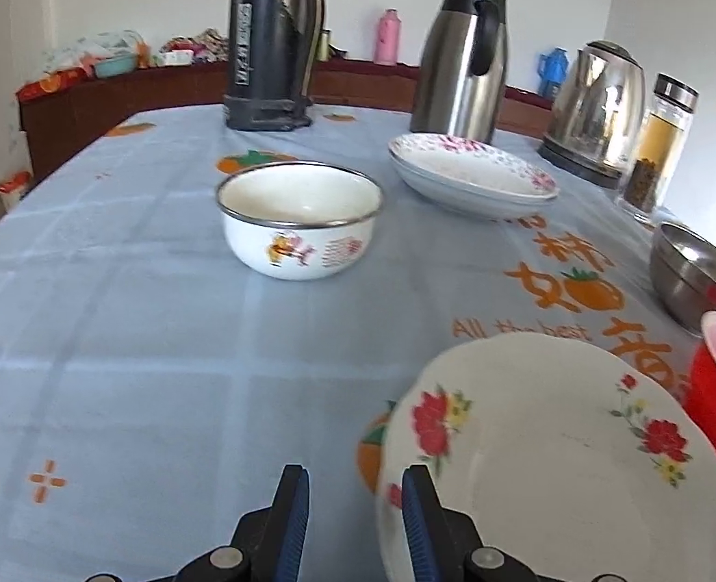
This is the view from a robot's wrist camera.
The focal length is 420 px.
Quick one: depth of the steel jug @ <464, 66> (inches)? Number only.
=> 20.6
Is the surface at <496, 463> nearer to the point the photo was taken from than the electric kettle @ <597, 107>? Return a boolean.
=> True
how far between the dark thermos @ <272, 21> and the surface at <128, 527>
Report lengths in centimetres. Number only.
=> 56.4
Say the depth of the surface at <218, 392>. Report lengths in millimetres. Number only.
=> 183
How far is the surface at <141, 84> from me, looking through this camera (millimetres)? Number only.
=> 1914
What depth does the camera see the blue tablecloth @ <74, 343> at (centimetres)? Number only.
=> 19.7
